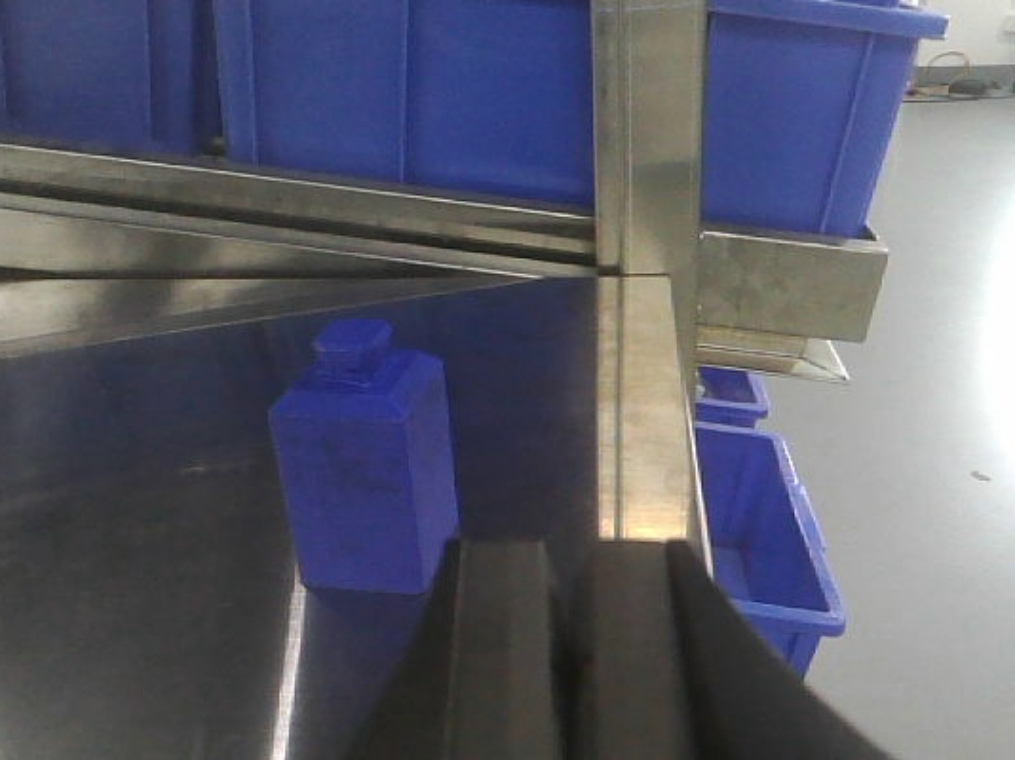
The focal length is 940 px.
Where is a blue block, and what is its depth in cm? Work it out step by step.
Pixel: (363, 422)
Endpoints: (350, 319), (375, 590)
Apparent span = √((375 − 350)² + (590 − 319)²) = 272 px
Actual span ≈ 9.3 cm
Distance from the camera = focal length × actual span / apparent span = 940 × 9.3 / 272 = 32.1 cm
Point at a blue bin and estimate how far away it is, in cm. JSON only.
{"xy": [768, 551], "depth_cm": 116.4}
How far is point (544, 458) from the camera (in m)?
0.40
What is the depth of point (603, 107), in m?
0.55
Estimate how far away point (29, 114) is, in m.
0.67
